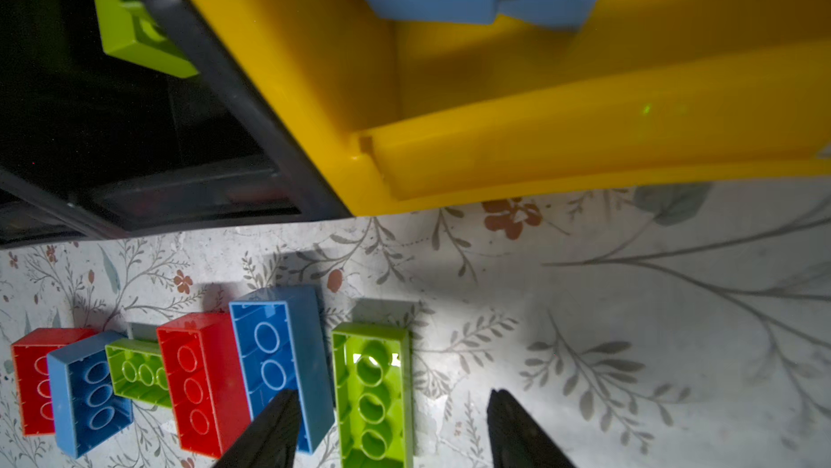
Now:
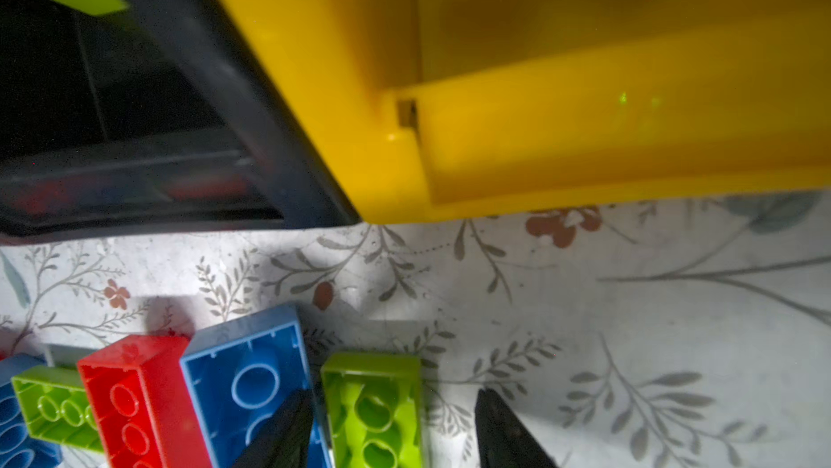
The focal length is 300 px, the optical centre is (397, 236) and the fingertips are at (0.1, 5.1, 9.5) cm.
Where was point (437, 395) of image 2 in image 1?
[422, 362]
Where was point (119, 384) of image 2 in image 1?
[184, 346]
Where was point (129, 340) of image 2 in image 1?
[190, 317]
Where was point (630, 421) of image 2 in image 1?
[577, 385]
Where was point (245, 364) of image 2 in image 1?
[274, 329]
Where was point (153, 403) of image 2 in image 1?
[208, 361]
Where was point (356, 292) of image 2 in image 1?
[359, 278]
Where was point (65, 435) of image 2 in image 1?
[139, 394]
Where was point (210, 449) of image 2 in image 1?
[249, 401]
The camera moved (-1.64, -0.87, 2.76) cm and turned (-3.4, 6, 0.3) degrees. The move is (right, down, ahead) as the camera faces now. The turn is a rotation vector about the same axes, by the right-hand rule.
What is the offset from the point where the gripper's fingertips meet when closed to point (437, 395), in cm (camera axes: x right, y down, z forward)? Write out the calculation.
Same point in image 1: (422, 362)
Lens distortion: small
With the camera's turn undone = (422, 362) rotated by (3.4, -6, -0.3) degrees = (391, 341)
Disparity in y = 341 - 395 = -54 px
Pixels from centre = 341 - 236 = 105 px
Depth = (focal length * move down - pixels from centre * move ahead) / disparity = (300 * (-0.87) - 105 * 2.76) / (-54) = (-261 - 289.8) / (-54) = -550.8 / (-54) = 10.2 cm
Right of the camera: about 1.4 cm
Down from the camera: about 5.0 cm
Offset = (right, down, depth) - fingertips = (1.4, 5.0, 10.2) - (0.1, 5.1, 9.5) = (1.3, -0.1, 0.7) cm
If I closed now, would that point be between the fingertips? maybe
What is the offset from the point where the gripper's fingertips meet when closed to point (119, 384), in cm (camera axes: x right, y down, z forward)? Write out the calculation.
Same point in image 1: (184, 346)
Lens distortion: small
With the camera's turn undone = (184, 346) rotated by (3.4, -6, -0.3) degrees = (139, 336)
Disparity in y = 336 - 384 = -48 px
Pixels from centre = 336 - 236 = 100 px
Depth = (focal length * move down - pixels from centre * move ahead) / disparity = (300 * (-0.87) - 100 * 2.76) / (-48) = (-261 - 276) / (-48) = -537 / (-48) = 11.2 cm
Right of the camera: about -10.4 cm
Down from the camera: about 5.2 cm
Offset = (right, down, depth) - fingertips = (-10.4, 5.2, 11.2) - (0.1, 5.1, 9.5) = (-10.5, 0.1, 1.7) cm
If I closed now, would that point be between the fingertips? no
